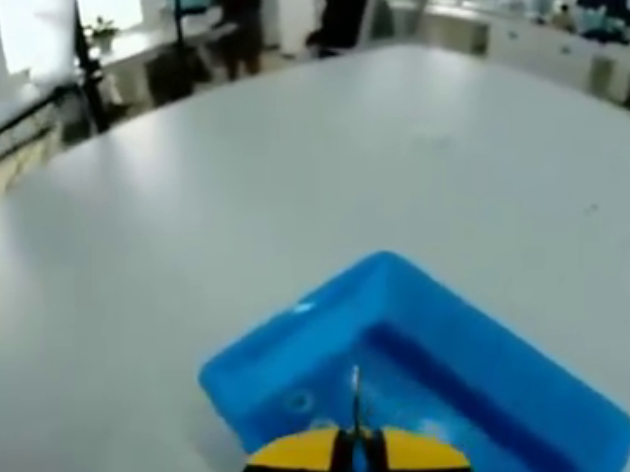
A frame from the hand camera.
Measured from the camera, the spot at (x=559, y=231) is 288 mm away.
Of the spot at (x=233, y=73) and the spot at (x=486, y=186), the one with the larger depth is the spot at (x=233, y=73).
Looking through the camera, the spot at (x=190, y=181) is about 397 mm away.
